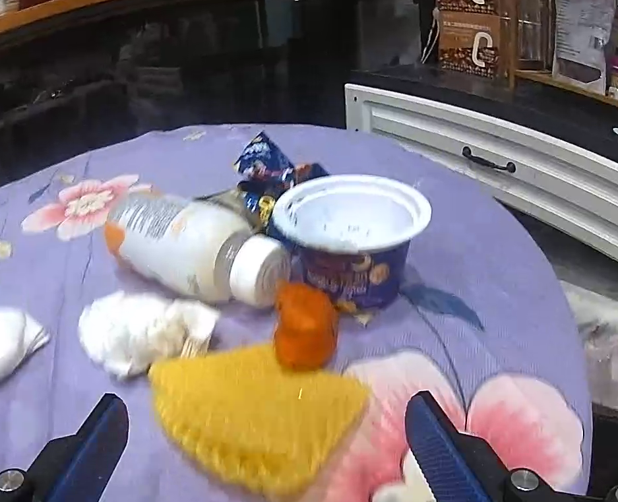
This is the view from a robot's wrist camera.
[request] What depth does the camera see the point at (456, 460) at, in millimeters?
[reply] Close to 80mm.
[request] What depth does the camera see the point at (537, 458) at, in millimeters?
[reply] Close to 153mm.
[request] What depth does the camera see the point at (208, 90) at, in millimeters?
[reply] Close to 1424mm.
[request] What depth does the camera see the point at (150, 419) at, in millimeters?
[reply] Close to 182mm.
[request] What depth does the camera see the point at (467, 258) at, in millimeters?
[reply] Close to 291mm.
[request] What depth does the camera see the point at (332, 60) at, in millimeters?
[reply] Close to 1379mm.
